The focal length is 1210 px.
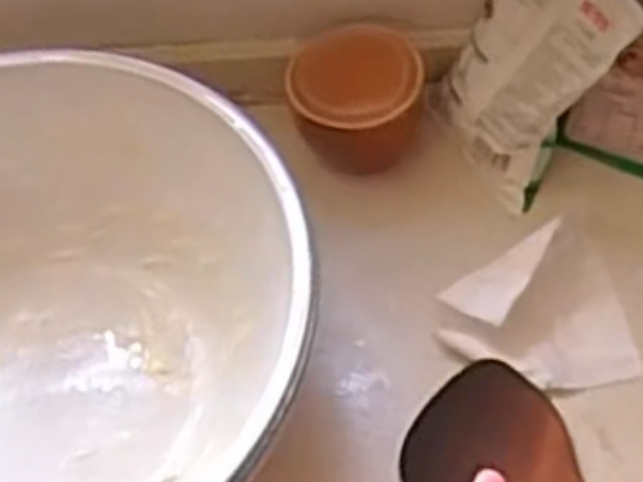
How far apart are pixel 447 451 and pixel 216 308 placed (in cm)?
16.4

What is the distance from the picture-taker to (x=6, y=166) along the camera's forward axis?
0.759m

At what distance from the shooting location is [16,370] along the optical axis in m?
0.750

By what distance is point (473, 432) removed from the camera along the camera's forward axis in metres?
0.679

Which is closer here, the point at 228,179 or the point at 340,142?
the point at 228,179

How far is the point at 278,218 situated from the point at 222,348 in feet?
0.321

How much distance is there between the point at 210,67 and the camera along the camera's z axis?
32.75 inches

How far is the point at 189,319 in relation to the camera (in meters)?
0.743

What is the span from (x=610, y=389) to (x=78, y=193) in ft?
1.145

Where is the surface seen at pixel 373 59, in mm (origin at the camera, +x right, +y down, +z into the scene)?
(34, -117, 775)

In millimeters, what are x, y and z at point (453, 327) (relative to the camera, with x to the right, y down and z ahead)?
(79, 51, 717)

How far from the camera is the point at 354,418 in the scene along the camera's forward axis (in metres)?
0.722

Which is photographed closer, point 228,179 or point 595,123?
point 228,179

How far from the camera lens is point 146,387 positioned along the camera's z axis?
0.724 meters

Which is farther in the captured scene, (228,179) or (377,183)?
(377,183)

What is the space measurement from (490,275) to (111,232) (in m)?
0.242

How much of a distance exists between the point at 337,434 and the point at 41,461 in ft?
0.544

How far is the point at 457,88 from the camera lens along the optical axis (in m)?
0.788

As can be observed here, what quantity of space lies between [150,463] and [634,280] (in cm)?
31.4

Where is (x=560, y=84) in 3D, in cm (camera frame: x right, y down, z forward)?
(14.7, -9.6, 73.1)

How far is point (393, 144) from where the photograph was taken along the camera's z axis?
2.611 feet
